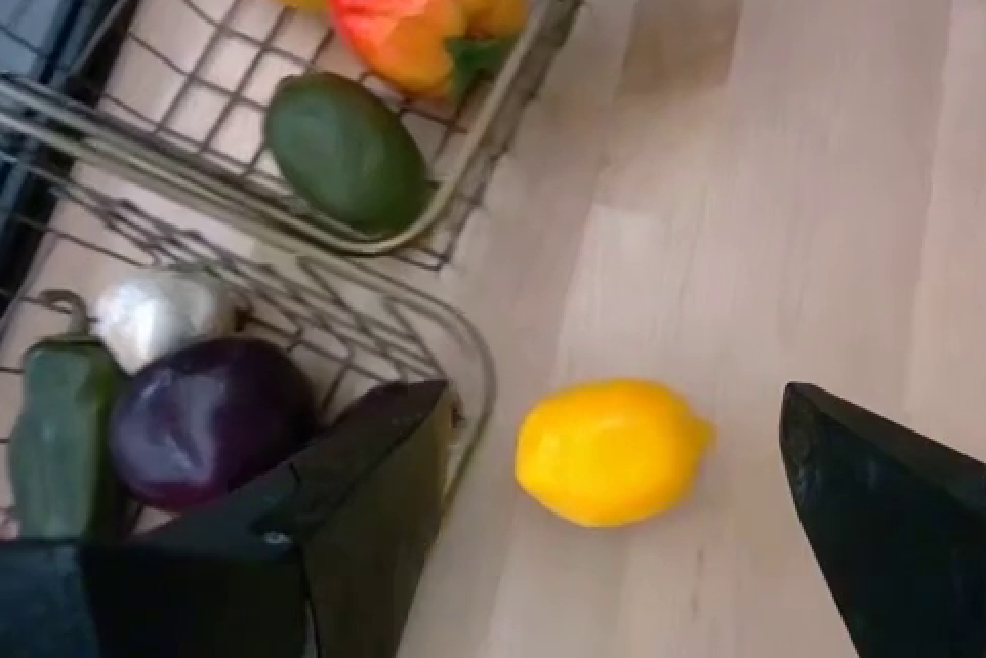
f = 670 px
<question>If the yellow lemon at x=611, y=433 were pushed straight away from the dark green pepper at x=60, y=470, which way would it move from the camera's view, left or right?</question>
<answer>right</answer>
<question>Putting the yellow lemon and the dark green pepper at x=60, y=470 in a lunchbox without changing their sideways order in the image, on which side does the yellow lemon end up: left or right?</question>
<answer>right</answer>
